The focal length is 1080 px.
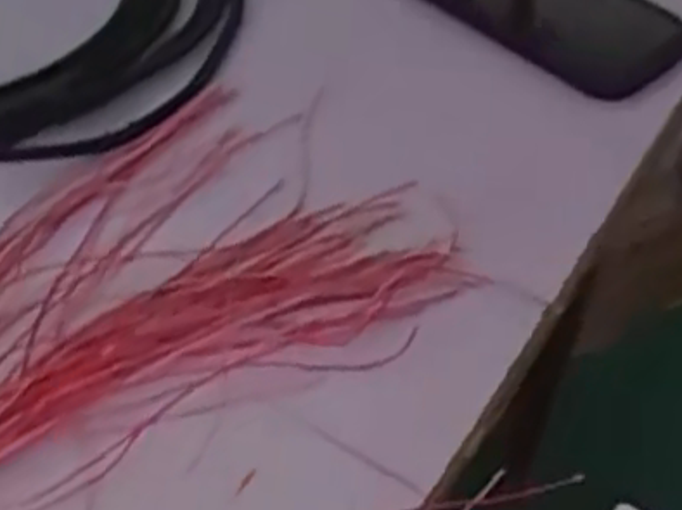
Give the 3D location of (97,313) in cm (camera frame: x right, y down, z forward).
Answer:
(-11.2, 2.7, 49.3)

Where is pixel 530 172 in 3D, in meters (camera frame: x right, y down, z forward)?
(0.134, -0.060, 0.783)

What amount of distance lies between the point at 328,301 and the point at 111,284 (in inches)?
4.00

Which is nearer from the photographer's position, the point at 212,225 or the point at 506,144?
the point at 212,225

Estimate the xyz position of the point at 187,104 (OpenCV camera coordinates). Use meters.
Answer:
(-0.083, -0.082, 0.576)

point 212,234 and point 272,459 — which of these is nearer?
point 272,459

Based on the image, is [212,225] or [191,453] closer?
[191,453]

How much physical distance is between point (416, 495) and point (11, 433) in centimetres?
16.7

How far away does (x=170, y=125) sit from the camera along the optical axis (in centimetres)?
57.3

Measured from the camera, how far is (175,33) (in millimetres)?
635

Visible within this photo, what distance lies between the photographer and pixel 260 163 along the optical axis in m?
0.561

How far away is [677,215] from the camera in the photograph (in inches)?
55.41

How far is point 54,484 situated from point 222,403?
0.249 feet

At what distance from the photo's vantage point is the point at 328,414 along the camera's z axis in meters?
0.462

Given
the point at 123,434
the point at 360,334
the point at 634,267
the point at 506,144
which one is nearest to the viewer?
the point at 123,434

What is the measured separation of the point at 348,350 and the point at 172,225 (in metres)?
0.114

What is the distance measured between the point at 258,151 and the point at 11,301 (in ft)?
0.508

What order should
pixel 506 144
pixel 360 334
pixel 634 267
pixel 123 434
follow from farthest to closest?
pixel 634 267 > pixel 506 144 > pixel 360 334 > pixel 123 434

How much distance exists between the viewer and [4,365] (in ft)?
1.522

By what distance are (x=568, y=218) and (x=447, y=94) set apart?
169mm

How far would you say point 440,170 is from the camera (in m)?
0.794

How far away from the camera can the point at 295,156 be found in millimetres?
565

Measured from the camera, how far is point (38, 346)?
0.470 metres
